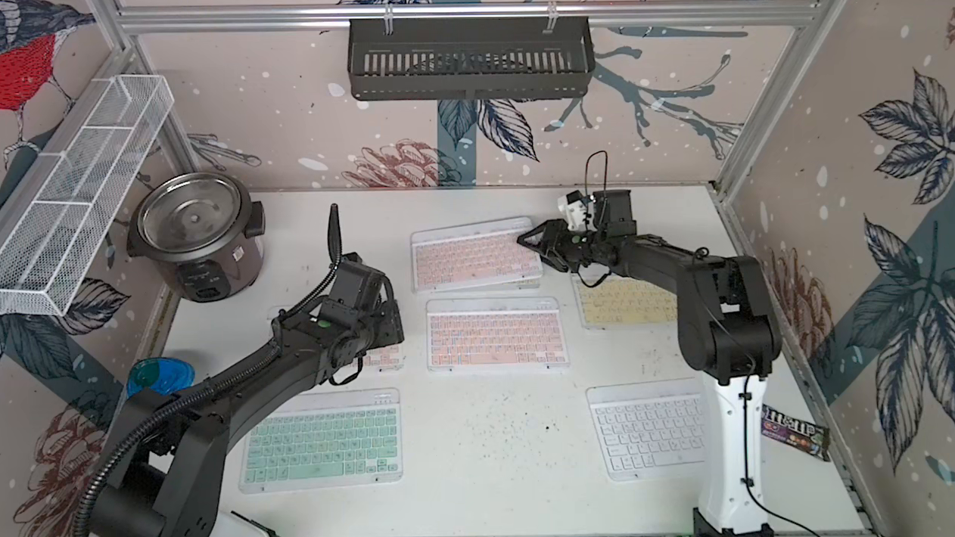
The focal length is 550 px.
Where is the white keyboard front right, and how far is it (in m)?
(645, 428), 0.883 m
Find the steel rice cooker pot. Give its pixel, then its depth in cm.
(206, 242), 91.7 cm
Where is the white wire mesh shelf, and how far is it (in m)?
(35, 269), 0.709 m
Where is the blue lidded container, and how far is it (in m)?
(166, 374), 0.848 m
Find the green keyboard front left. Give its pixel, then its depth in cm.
(328, 438), 87.9 cm
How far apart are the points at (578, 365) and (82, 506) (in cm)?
74.4
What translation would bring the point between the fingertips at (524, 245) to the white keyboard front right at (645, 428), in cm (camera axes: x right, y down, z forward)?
16.3, 29.1, -19.1
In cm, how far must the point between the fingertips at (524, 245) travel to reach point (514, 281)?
7.4
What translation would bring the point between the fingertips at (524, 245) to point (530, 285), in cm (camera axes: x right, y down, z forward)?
1.0, 7.7, -1.1
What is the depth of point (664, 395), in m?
0.918
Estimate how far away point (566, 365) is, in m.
0.961
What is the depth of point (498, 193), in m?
1.260
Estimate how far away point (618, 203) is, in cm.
90.6
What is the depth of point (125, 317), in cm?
100.7
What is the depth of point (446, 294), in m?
1.061
